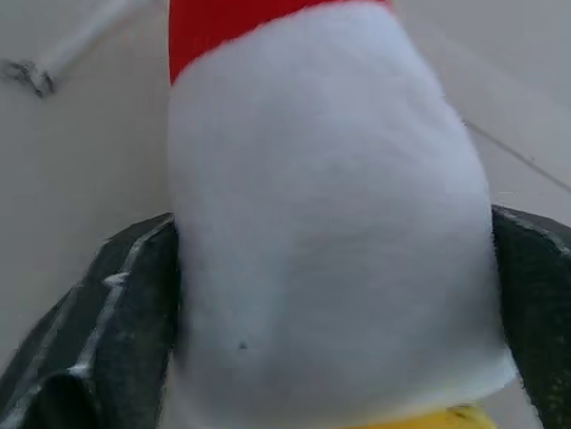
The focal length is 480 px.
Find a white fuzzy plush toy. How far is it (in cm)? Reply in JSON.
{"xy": [332, 204], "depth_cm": 7.8}
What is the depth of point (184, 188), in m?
0.087
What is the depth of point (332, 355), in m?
0.076
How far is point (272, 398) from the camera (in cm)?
7.7
